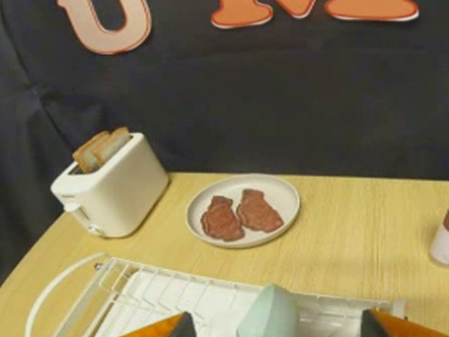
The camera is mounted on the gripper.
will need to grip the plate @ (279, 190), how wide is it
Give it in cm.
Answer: The width of the plate @ (279, 190) is 21 cm.
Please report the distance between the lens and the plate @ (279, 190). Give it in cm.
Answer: The plate @ (279, 190) is at a depth of 62 cm.
